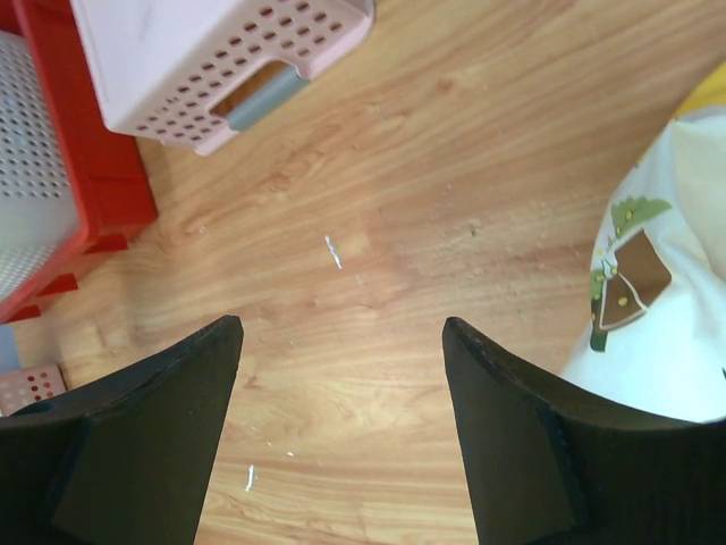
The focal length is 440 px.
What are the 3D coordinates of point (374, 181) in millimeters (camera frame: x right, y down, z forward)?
(10, -60, 298)

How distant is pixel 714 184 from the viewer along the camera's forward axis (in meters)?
0.17

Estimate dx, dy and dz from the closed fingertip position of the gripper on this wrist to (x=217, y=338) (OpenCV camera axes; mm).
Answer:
(-34, 0, -24)

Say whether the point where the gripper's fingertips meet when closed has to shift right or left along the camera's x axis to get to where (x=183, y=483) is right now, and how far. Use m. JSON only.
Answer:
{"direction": "left", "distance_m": 0.035}

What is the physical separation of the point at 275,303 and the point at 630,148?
0.886 ft

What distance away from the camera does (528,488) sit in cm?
7.7

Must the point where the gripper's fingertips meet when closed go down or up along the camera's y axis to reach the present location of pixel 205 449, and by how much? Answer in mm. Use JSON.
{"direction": "down", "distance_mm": 28}

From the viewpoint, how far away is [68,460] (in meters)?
0.06

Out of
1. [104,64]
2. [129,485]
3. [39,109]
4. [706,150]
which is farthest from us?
[39,109]

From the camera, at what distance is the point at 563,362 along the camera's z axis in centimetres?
24.4

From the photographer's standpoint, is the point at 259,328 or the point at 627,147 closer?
the point at 627,147

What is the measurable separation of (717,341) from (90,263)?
572mm

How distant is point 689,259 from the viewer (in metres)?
0.16

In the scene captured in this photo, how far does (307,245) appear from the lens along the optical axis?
13.40 inches

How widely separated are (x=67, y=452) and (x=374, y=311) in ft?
0.84

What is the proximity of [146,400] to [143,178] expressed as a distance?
0.42m

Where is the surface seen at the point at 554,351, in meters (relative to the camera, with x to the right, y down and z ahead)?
(0.109, 0.046, 0.246)

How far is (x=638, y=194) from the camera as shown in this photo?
0.568 feet

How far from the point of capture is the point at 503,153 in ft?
0.81

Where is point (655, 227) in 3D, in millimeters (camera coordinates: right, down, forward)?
(112, -16, 165)

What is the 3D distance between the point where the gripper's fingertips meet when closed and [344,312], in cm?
18.0

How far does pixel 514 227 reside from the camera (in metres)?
0.25

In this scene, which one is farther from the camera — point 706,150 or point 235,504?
point 235,504

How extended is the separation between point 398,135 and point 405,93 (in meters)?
0.03

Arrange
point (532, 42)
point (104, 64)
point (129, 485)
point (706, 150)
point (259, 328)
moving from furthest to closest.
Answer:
point (259, 328)
point (104, 64)
point (532, 42)
point (706, 150)
point (129, 485)

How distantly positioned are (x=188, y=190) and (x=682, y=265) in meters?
0.39
